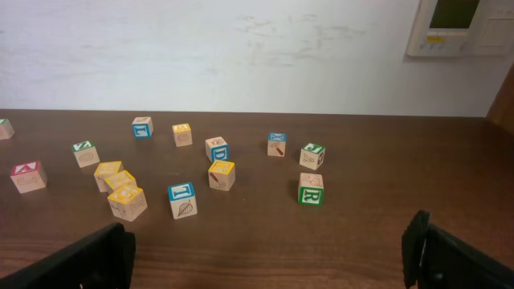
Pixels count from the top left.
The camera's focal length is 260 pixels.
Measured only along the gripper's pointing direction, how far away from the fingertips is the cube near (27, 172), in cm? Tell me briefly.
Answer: About 23.4 cm, forward only.
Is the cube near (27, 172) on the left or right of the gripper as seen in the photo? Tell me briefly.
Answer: The cube near (27, 172)? left.
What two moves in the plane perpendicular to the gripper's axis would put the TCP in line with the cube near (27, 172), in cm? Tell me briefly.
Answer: You'd move 31.7 cm to the left and 11.4 cm down.
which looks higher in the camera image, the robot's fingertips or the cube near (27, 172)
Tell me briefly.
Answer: In the camera image, the cube near (27, 172) appears higher than the robot's fingertips.
